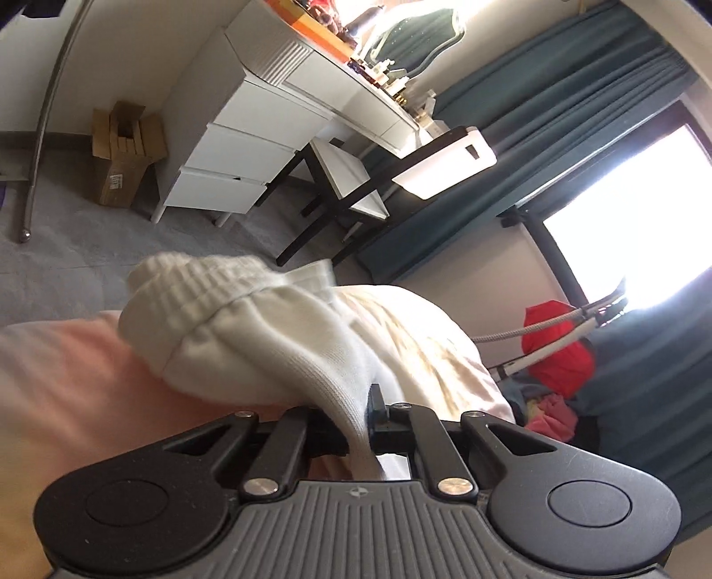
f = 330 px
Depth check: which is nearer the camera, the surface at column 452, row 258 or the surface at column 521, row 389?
the surface at column 521, row 389

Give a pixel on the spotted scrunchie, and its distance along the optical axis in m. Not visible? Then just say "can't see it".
can't see it

